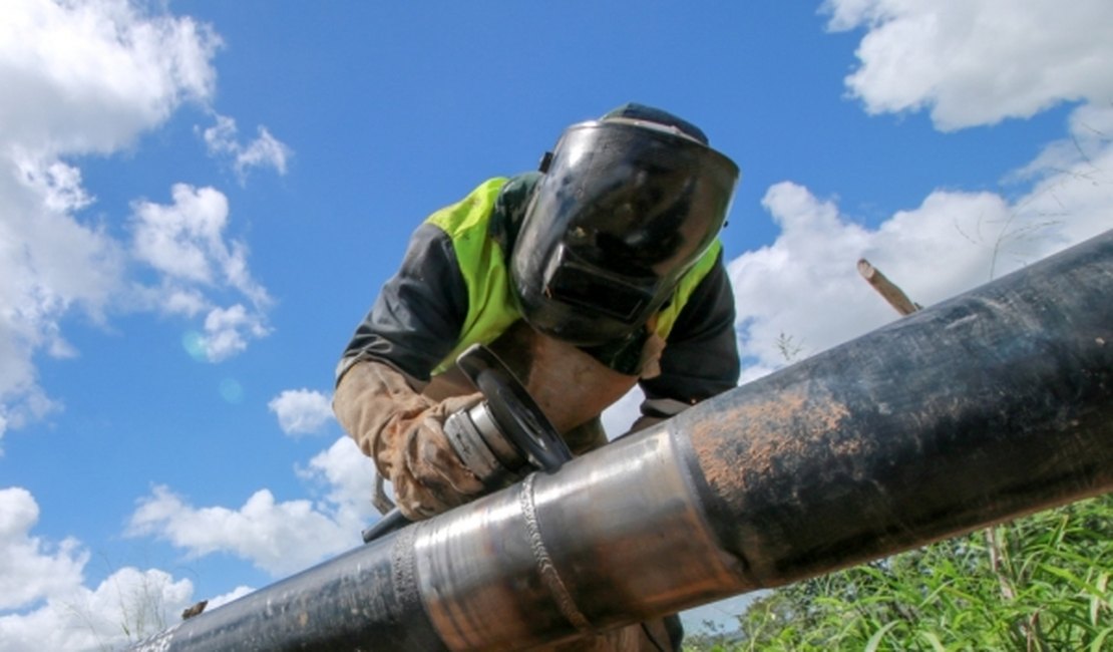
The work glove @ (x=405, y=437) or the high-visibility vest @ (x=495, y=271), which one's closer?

work glove

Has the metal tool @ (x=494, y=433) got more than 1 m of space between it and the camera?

yes

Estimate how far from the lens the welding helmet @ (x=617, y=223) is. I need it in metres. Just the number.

2.04

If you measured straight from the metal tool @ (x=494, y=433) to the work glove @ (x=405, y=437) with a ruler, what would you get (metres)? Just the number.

0.20

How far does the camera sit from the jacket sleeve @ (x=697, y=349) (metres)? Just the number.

2.62

